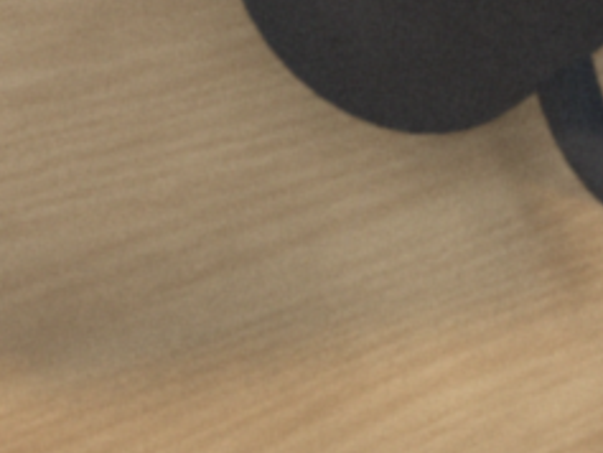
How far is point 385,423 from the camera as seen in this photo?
111mm

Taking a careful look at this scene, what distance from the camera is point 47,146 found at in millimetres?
111

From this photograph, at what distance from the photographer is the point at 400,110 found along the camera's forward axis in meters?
0.11

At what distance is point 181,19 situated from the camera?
0.384 ft

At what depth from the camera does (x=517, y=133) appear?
12.4 cm

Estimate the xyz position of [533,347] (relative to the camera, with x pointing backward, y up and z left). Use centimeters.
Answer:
(-11.8, -2.4, -4.7)

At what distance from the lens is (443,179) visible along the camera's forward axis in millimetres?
120

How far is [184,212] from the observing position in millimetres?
112

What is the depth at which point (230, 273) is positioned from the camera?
11.2cm

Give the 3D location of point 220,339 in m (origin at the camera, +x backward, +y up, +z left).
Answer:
(-0.110, -0.020, 0.013)

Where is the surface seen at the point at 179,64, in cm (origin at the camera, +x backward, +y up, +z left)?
(-11.6, 2.6, 1.9)

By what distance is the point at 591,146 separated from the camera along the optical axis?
0.307ft
